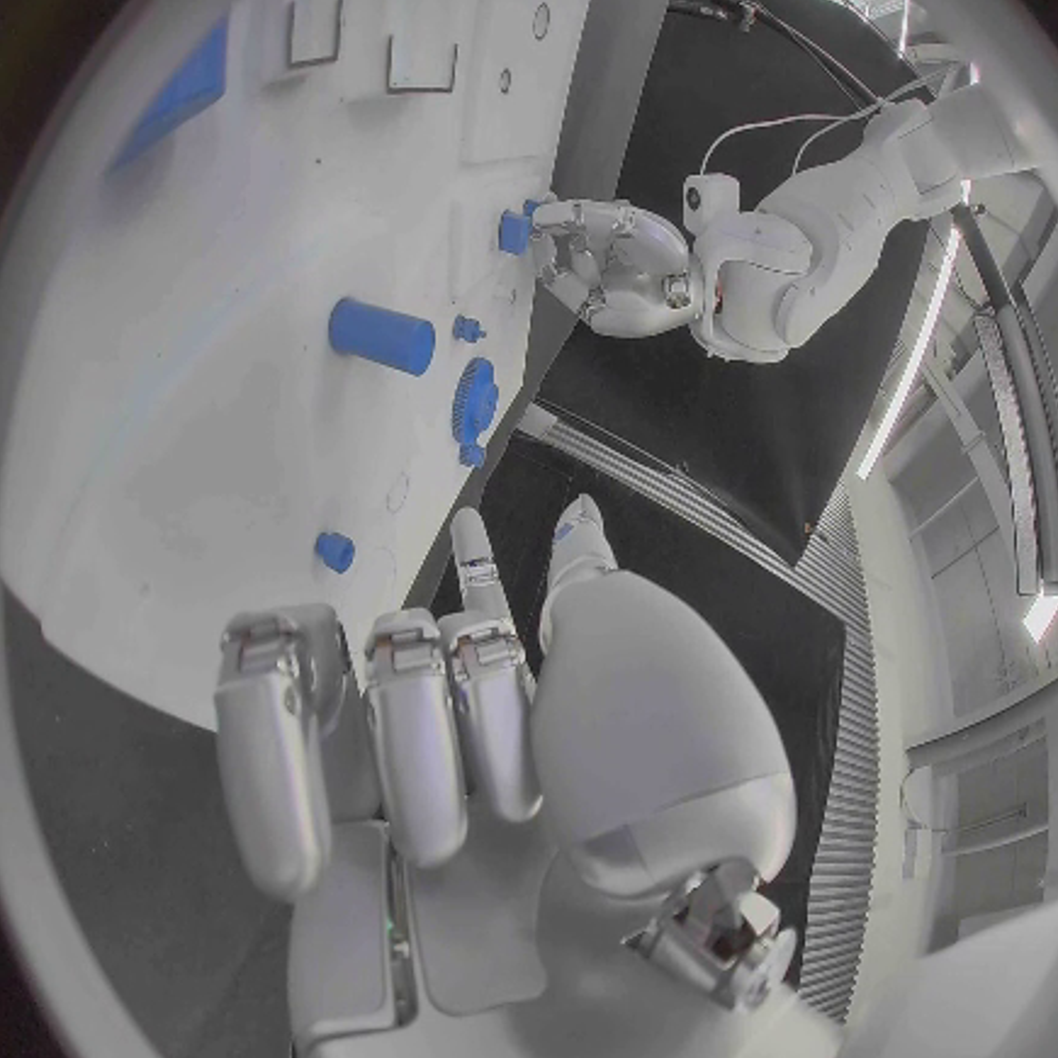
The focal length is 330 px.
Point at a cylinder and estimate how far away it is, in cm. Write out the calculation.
Location: (397, 341)
Opposite edges: (374, 360), (389, 311)
Span in the image = sqrt((389 - 374)**2 + (360 - 311)**2) = 51 px
True span ~ 1.5 cm
Depth = focal length * true span / span in the image = 330 * 1.5 / 51 = 9.7 cm
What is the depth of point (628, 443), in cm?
117.8
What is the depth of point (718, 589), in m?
1.14
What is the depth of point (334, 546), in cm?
12.2
